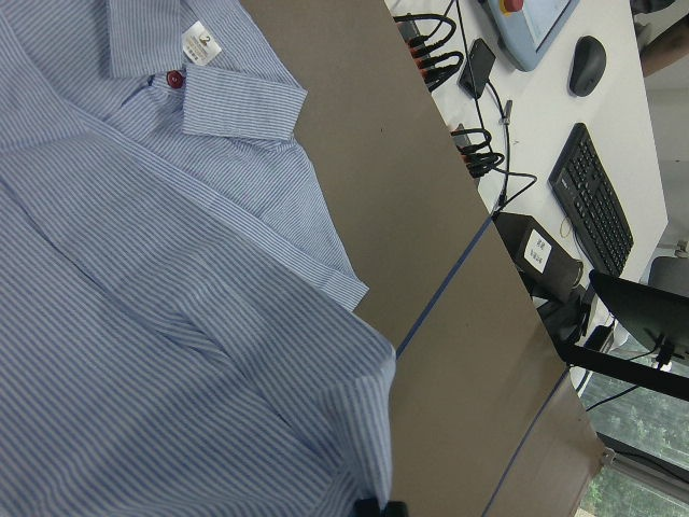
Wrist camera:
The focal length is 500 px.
- What is the depth value of the spot at pixel (x=534, y=338)? Measure in mm.
- 810 mm.
- How far does the camera sit from the spot at pixel (x=38, y=259)? Measure in mm.
- 287 mm.
- Is the spot at pixel (x=242, y=371) more in the foreground than the spot at pixel (x=443, y=294)?
- Yep.
- From the camera's viewpoint, is the spot at pixel (x=204, y=263) closer in than the spot at pixel (x=468, y=79)?
- Yep.
